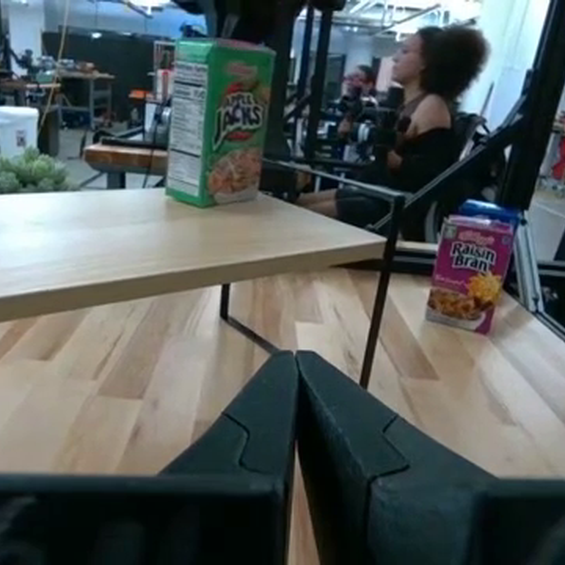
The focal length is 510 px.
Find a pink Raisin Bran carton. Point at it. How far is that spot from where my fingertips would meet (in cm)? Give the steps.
Where the fingertips would meet: at (299, 375), depth ≈ 11.0 cm
Pink Raisin Bran carton: at (477, 237), depth ≈ 56.6 cm
Ahead = object depth - fingertip depth = 56.6 - 11.0 = 45.6 cm
Right of the fingertips ≈ 24.1 cm
Down from the fingertips ≈ -7.3 cm
Distance = sqrt(ahead^2 + right^2 + down^2) = sqrt(45.6^2 + 24.1^2 + (-7.3)^2) = 52.1 cm
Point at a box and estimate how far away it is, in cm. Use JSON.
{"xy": [223, 68], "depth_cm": 36.9}
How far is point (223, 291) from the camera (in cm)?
60.0
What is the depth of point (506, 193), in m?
0.721
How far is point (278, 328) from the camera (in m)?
0.559
